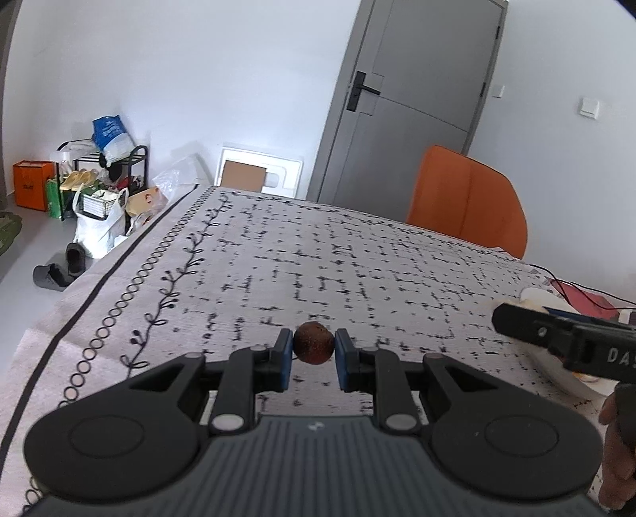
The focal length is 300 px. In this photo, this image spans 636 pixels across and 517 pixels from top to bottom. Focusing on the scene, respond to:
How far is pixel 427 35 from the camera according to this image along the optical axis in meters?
1.18

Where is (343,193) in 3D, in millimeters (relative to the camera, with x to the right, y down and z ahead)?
(159, -413, 1665)

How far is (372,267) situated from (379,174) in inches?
55.82

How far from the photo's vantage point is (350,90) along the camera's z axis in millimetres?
1360

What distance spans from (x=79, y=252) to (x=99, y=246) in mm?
122

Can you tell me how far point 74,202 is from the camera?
1.14 metres

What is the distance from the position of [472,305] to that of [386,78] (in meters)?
1.47

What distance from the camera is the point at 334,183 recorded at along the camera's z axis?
1.63 m

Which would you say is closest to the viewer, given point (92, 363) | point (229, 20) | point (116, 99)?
point (92, 363)

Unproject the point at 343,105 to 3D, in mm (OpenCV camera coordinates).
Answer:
(145, -848, 1402)

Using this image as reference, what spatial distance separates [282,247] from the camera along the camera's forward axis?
1.057 ft

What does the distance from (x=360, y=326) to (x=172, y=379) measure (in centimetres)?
17.7

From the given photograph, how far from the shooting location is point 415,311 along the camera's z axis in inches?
10.79

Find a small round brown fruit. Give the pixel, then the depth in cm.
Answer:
[313, 347], 13.3 cm

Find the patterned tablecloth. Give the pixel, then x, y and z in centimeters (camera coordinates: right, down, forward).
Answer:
(318,263), at (0.3, -0.3, 31.3)

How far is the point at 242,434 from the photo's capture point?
0.06m

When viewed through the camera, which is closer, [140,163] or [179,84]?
[179,84]

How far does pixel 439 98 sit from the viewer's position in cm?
138.1

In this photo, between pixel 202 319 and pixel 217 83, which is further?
pixel 217 83
